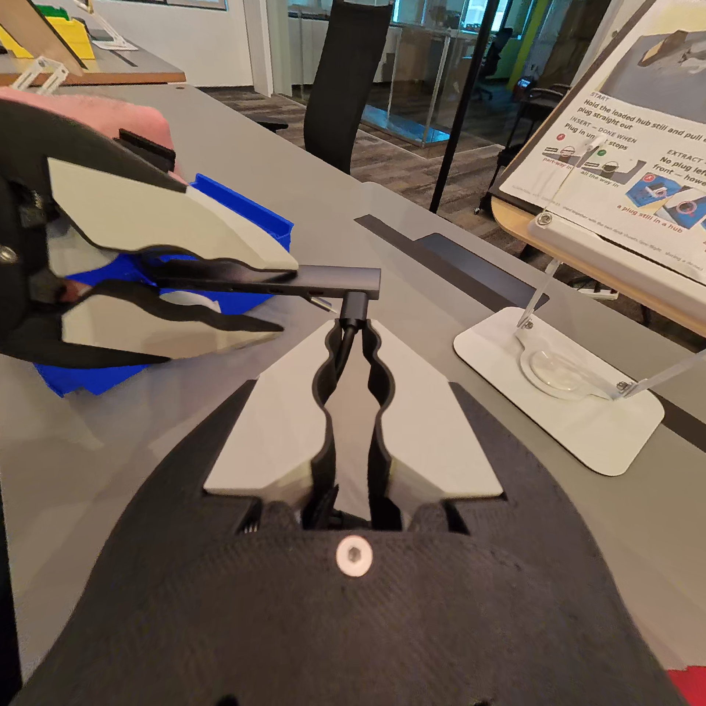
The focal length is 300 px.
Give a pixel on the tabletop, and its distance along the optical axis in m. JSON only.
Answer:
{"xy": [267, 153], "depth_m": 0.844}

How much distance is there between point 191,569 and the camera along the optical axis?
0.048 metres

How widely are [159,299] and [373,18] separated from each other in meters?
1.211

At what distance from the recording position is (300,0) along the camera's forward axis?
12.719ft

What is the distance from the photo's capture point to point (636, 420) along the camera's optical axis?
0.348 m

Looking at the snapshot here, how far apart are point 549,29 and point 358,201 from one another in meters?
4.900

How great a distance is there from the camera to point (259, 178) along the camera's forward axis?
28.46 inches

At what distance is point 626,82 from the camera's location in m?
0.268

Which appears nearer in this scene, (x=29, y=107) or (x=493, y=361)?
(x=29, y=107)

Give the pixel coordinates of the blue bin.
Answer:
(245, 213)

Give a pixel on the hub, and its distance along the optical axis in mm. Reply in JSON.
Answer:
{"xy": [337, 278], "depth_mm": 152}

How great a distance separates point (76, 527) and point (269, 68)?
217.71 inches

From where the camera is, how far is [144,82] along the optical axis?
1265 mm

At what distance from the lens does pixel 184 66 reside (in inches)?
146.25

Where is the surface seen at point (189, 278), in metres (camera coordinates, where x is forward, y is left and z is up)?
(0.150, 0.083, 0.038)

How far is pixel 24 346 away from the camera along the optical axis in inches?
4.85

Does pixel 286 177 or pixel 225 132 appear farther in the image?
pixel 225 132

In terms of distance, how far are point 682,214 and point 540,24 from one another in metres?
5.405

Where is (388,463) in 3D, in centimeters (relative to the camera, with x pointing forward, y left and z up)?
(7.0, -0.8, -2.6)

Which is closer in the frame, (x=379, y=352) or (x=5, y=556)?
(x=379, y=352)
